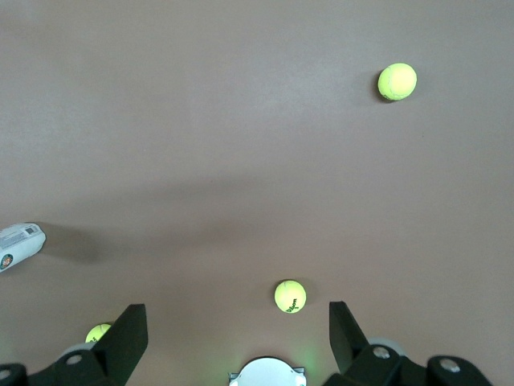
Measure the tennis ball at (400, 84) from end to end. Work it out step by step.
Real size ~ 6.7 cm
Edges: (384, 69), (410, 94)
Apparent size = sqrt((410 - 384)**2 + (94 - 69)**2) = 36 px
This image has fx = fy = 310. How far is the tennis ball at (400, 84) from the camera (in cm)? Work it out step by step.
Distance from the camera = focal length * real size / apparent size = 310 * 6.7 / 36 = 57.7 cm
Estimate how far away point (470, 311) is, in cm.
71.8
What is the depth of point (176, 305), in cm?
72.6
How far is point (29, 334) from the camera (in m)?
0.749
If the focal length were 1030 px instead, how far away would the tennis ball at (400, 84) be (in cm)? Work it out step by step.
Distance from the camera = focal length * real size / apparent size = 1030 * 6.7 / 36 = 191.7 cm
